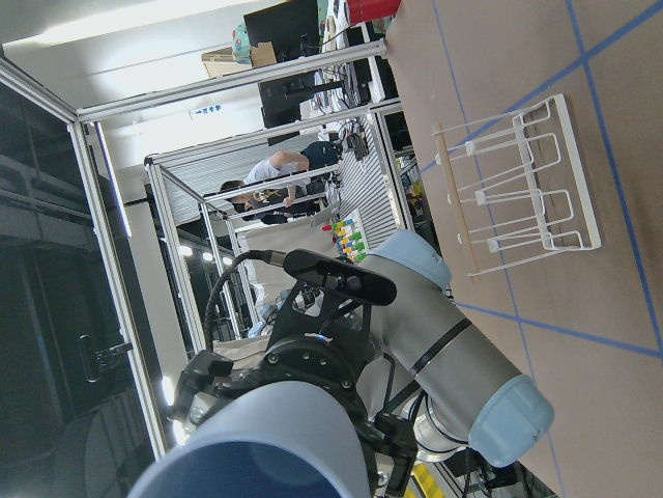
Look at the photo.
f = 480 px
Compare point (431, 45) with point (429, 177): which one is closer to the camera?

Point (431, 45)

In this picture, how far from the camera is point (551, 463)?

Roughly 105.0 centimeters

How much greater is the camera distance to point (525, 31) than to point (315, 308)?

Roughly 35.2 centimeters

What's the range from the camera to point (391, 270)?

Roughly 45.6 centimeters

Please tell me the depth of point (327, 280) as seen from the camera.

Roughly 35.6 centimeters

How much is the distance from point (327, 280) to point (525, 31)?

Roughly 60.0 centimeters

